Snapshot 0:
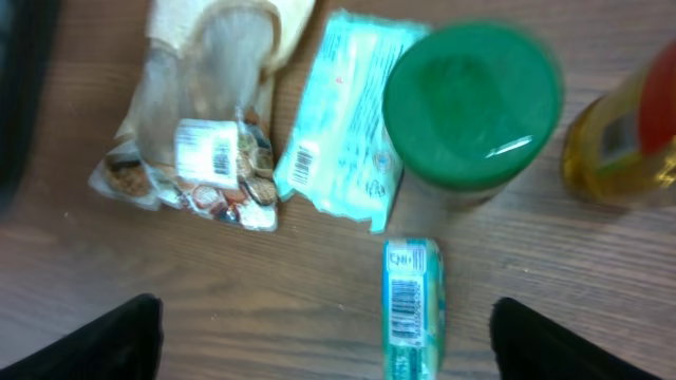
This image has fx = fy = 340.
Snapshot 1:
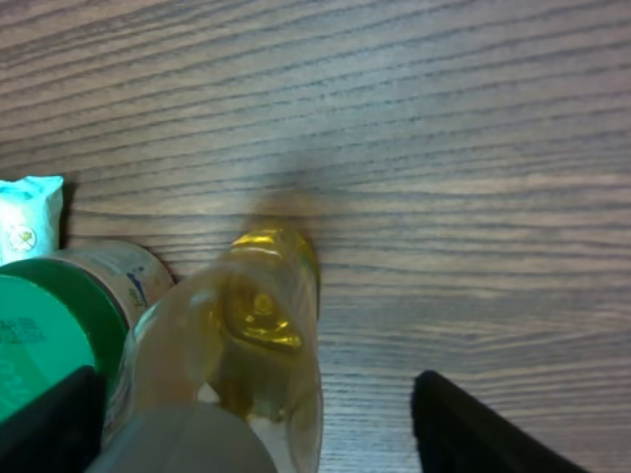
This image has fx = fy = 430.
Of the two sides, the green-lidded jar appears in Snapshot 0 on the right.
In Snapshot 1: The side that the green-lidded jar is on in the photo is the left.
